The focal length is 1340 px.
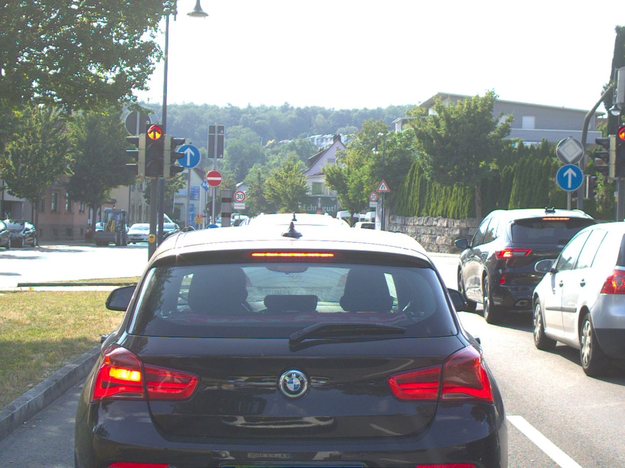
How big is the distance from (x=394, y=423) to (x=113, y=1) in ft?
41.8

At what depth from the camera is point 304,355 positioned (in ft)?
16.1

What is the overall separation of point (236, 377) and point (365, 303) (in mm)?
1070

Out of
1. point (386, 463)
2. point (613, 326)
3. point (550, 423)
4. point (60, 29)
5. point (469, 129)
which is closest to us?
point (386, 463)

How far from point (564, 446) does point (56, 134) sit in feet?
228

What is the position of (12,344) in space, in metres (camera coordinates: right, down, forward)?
(-3.18, 1.16, 14.12)

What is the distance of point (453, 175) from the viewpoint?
6183cm

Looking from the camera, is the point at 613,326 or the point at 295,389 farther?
the point at 613,326

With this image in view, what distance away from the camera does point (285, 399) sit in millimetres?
4882

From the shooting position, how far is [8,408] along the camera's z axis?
31.0 feet

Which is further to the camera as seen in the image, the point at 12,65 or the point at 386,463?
the point at 12,65

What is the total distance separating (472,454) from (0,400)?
5.57m

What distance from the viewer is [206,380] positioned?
15.8ft

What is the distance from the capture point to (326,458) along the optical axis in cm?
482

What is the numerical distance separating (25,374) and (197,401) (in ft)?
22.3

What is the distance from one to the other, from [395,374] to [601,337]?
26.3 feet

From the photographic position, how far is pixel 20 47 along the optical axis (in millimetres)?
15324

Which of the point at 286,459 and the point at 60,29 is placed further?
the point at 60,29

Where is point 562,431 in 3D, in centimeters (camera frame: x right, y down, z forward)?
(176, 139, 945)

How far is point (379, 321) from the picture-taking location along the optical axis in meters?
5.34

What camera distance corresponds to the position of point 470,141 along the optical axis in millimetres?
61111

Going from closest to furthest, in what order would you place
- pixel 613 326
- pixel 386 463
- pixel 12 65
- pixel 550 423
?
pixel 386 463 → pixel 550 423 → pixel 613 326 → pixel 12 65

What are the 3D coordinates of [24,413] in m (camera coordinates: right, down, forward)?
(-2.02, 1.25, 9.35)
